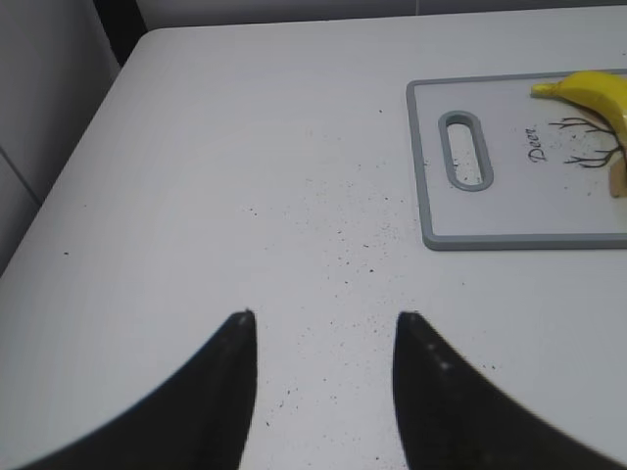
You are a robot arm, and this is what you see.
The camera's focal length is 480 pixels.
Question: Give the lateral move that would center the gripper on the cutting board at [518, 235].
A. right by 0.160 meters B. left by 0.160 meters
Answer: A. right by 0.160 meters

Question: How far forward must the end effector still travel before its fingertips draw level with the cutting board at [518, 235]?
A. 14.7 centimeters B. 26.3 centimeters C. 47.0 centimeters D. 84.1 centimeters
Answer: B. 26.3 centimeters

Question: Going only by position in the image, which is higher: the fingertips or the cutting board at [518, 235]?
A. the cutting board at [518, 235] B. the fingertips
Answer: A. the cutting board at [518, 235]

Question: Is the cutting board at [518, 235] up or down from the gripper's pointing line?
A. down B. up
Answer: A. down

